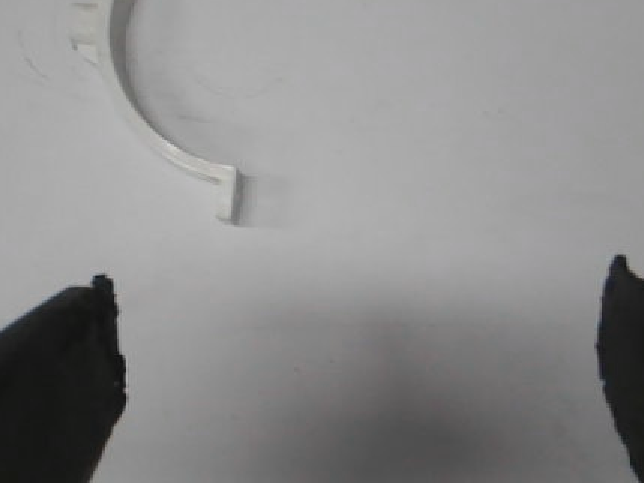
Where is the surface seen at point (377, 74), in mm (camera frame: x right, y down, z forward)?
(24, -72, 312)

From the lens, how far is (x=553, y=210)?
11.97 inches

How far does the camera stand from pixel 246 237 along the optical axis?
30.8 cm

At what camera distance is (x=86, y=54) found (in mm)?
312

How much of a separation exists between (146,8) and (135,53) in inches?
0.83

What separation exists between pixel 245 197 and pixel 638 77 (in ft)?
0.579

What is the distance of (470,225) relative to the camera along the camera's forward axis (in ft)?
1.000

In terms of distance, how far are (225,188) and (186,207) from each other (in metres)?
0.024

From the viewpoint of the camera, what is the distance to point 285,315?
0.998ft

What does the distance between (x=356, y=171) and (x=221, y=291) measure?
0.243 ft

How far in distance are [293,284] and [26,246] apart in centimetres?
11.0

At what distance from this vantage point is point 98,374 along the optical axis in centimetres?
10.5

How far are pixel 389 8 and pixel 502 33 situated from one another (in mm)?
51

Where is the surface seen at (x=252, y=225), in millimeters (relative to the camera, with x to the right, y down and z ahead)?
(-29, -7, 308)

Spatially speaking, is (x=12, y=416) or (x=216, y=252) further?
(x=216, y=252)

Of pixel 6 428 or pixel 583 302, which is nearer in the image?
pixel 6 428

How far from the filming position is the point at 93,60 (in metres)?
0.311

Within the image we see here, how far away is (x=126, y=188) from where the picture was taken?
1.020 feet

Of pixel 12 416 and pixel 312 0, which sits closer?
pixel 12 416

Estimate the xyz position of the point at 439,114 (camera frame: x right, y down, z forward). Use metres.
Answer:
(0.050, -0.054, 0.309)

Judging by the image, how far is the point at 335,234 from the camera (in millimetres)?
306
